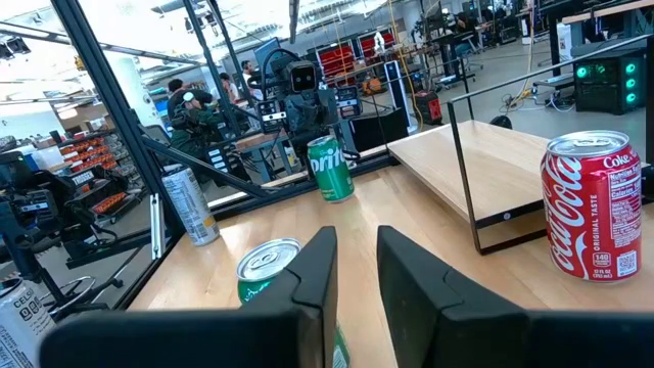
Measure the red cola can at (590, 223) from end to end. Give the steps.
Real size ≈ 12.7 cm
Edges: (590, 131), (590, 279)
Size in the image = 279 - 131 = 148 px
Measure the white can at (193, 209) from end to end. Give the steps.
Real size ≈ 15.6 cm
Edges: (174, 170), (209, 242)
Size in the image = √((209 - 174)² + (242 - 170)²) = 80 px
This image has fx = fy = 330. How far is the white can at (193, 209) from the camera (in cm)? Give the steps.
Depth = focal length × real size / size in the image = 330 × 15.6 / 80 = 64.3 cm
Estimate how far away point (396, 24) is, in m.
4.116
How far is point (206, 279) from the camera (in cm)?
51.3
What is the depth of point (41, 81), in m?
3.754
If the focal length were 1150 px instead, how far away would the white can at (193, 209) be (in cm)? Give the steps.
Depth = focal length × real size / size in the image = 1150 × 15.6 / 80 = 224.2 cm
